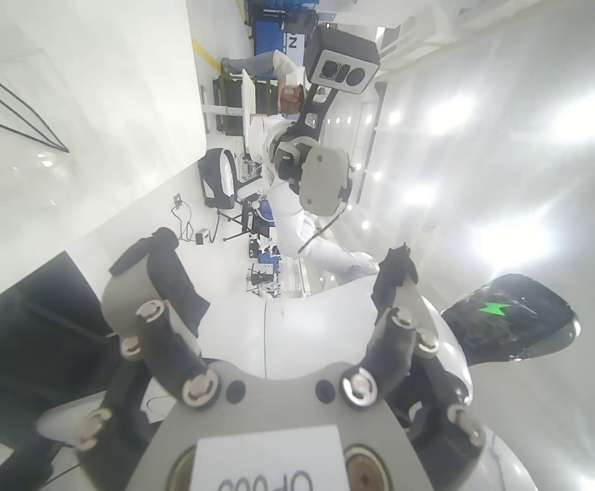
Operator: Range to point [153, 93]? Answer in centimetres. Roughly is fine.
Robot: 39 centimetres
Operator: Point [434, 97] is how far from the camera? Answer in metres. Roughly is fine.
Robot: 4.33 metres
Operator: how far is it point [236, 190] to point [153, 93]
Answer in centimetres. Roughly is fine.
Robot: 236 centimetres
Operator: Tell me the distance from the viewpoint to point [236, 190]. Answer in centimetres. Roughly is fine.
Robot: 269 centimetres
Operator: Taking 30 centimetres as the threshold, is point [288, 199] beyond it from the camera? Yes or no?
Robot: Yes
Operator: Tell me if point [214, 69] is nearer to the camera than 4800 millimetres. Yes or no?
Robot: Yes
